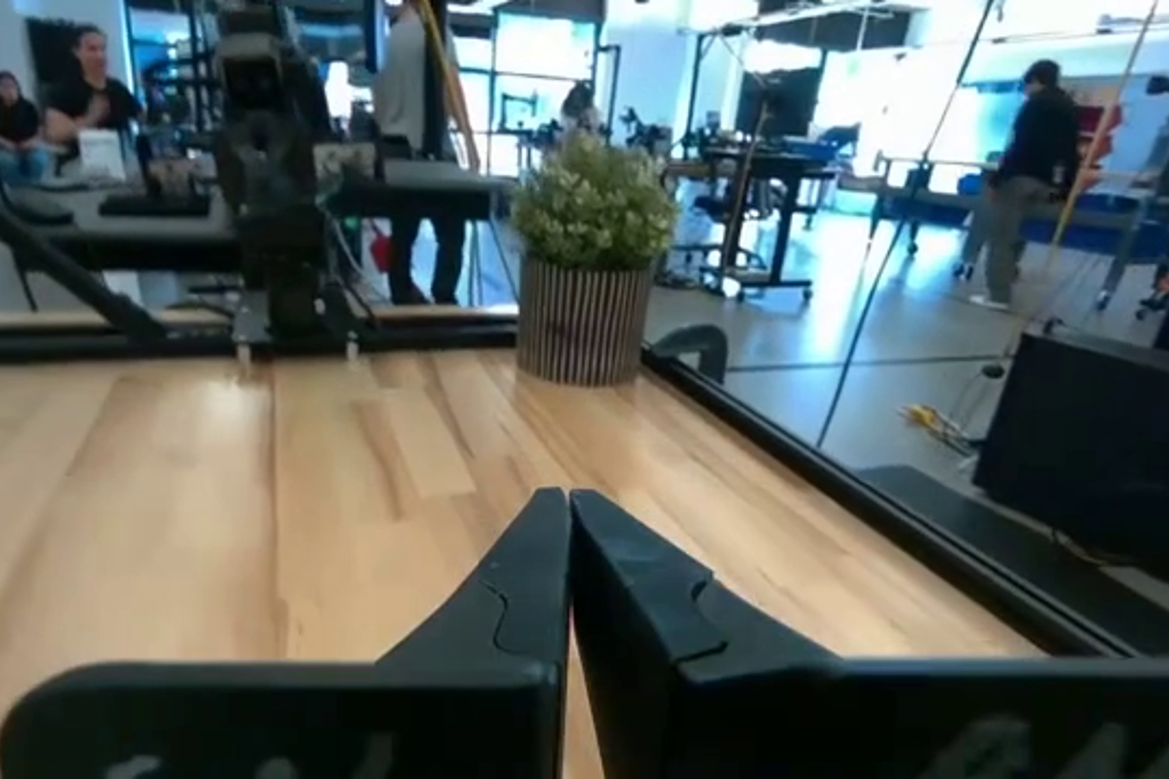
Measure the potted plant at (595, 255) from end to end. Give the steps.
Real span ≈ 23.5 cm
Edge pixels: (595, 139), (595, 384)
Apparent span = 384 - 139 = 245 px
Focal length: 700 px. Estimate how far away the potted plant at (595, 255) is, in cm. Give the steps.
Distance from the camera = focal length × real span / apparent span = 700 × 23.5 / 245 = 67.1 cm
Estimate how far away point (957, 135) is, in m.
4.35
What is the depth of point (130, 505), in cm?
44.2
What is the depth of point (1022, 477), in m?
2.32
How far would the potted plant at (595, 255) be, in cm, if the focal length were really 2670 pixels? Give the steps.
Distance from the camera = focal length × real span / apparent span = 2670 × 23.5 / 245 = 256.1 cm
